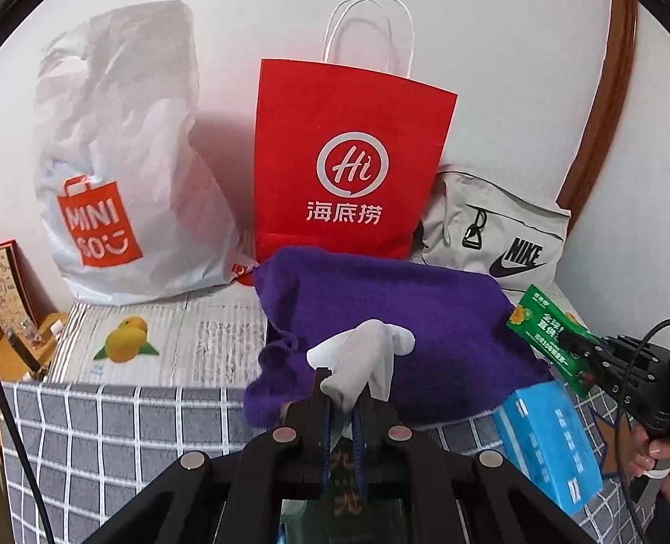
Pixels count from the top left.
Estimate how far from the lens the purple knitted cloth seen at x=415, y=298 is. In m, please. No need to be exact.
I'd estimate 0.40 meters.

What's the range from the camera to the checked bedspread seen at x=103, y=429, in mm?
180 millimeters, roughly.

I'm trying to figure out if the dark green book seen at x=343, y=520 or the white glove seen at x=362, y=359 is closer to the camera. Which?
The white glove.

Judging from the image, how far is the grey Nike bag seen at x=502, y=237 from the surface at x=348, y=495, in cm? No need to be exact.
Around 42 centimeters.

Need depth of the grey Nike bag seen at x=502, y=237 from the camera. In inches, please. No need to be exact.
16 inches from the camera.

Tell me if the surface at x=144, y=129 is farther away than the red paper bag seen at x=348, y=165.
No

